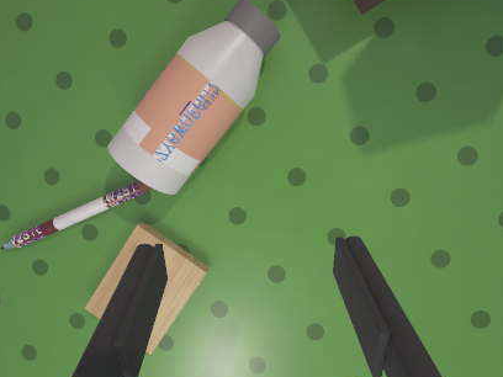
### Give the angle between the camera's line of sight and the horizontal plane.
82°

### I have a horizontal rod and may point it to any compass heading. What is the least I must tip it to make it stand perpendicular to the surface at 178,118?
77°

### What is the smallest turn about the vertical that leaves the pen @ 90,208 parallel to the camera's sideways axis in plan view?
23°

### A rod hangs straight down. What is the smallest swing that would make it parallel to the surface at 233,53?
58°

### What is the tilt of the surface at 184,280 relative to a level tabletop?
0°

